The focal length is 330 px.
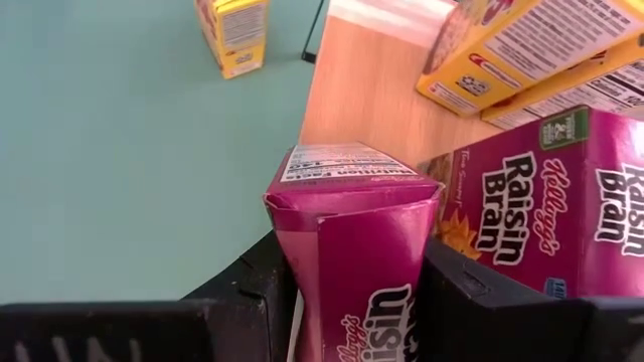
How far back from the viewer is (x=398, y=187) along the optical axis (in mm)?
71

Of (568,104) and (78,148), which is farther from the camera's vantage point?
(78,148)

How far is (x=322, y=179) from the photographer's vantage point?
3.16 inches

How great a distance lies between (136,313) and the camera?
0.04m

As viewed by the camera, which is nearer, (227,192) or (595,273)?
(595,273)

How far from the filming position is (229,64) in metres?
0.33

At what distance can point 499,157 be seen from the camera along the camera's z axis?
0.15m

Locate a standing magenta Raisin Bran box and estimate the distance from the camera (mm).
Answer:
[544,217], 121 mm

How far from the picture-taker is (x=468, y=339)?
0.06 metres

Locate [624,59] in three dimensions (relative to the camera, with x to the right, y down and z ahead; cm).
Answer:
(13.9, -5.6, 15.7)

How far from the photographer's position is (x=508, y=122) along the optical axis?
0.24 m

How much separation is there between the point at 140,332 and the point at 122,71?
373 mm

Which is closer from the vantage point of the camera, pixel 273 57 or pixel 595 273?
pixel 595 273

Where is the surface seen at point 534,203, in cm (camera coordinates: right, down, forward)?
(7.9, 1.0, 12.8)

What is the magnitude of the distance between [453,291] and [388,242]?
0.01 metres

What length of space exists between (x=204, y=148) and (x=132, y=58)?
118 millimetres

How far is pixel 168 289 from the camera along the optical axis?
31.4 centimetres

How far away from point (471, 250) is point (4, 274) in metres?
0.38
